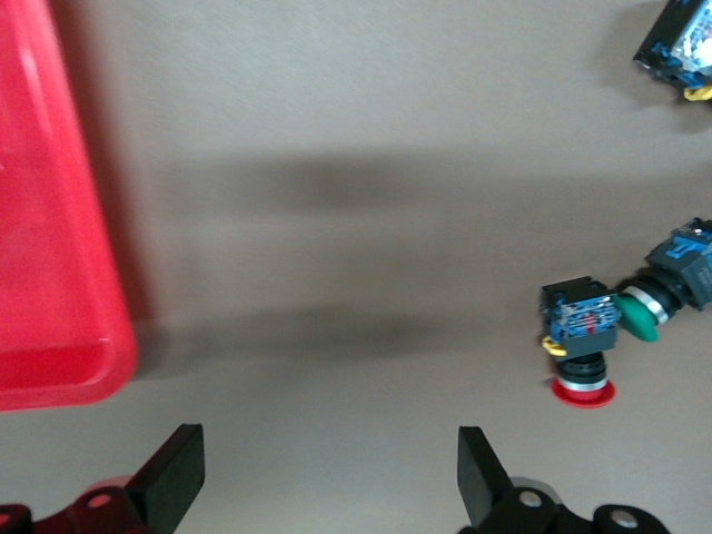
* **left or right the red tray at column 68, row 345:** Left.
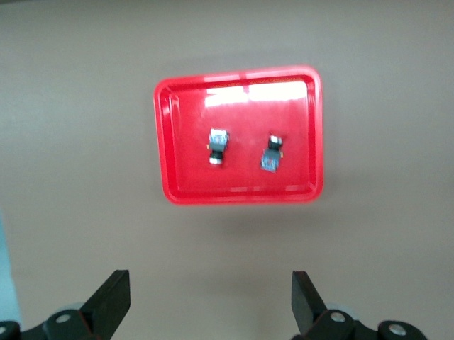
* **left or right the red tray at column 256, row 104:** Right.
